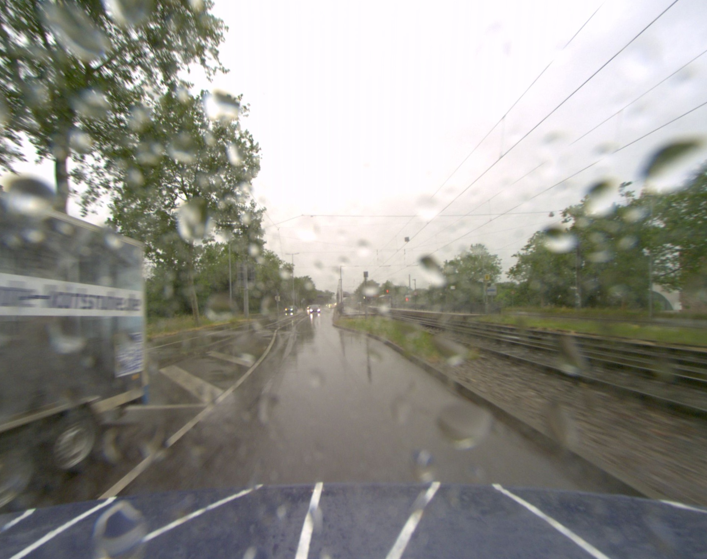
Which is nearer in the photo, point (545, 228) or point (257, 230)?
point (257, 230)

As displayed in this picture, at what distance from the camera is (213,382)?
7.50 m

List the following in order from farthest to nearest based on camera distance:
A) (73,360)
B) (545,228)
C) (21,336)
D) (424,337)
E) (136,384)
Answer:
(545,228), (424,337), (136,384), (73,360), (21,336)

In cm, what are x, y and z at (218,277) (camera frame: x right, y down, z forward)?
(-2682, -24, 6573)

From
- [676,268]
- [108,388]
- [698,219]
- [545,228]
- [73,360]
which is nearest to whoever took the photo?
[73,360]

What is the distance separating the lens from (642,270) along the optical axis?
34393mm

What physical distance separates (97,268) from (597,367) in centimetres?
940

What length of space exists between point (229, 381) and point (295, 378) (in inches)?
61.3

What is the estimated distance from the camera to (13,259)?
9.01ft

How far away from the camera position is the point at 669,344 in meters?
11.2

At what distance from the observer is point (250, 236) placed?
24.1m

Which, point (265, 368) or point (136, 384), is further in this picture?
point (265, 368)

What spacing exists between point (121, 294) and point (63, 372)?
1.29 m

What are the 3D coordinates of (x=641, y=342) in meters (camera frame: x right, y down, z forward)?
(9.21, 2.13, 12.09)

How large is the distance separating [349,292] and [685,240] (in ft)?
114

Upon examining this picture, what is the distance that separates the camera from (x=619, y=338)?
12.9 m

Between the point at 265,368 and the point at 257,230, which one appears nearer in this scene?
the point at 265,368

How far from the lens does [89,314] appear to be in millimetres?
3593

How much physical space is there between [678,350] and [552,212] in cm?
1846

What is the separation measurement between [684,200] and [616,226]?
896 centimetres

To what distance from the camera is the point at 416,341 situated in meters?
11.4

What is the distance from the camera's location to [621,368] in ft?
26.2

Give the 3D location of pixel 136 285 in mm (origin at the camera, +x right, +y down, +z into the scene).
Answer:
(-3019, 86, 4495)
